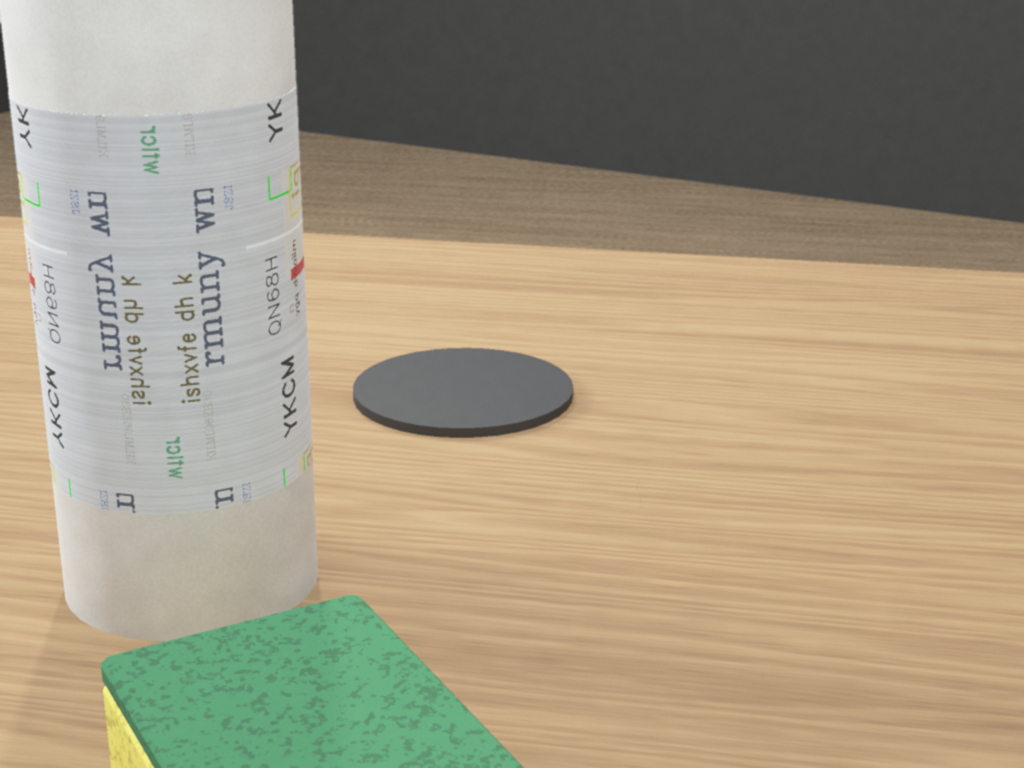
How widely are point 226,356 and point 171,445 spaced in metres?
0.029

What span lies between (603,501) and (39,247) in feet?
0.685

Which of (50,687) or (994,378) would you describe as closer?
(50,687)

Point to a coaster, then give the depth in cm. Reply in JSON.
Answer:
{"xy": [463, 392], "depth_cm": 61.9}

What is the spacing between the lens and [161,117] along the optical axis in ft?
1.303

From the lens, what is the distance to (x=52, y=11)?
1.280 feet

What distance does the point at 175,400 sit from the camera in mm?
424

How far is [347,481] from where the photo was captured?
0.551 m

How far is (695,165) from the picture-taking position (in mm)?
3785

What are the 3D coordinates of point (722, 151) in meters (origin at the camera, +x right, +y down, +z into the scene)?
(0.495, -0.547, 3.741)

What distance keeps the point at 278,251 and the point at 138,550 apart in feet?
0.302

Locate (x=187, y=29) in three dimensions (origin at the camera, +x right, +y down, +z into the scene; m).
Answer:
(-0.080, -0.087, 0.392)

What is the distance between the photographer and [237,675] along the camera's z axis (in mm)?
371

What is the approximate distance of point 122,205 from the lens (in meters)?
0.404

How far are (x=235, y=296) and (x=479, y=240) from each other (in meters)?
2.913

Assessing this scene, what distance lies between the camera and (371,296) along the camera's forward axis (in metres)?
0.743

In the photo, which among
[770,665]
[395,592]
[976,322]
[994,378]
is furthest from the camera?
[976,322]

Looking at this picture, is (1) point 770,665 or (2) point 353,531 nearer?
(1) point 770,665
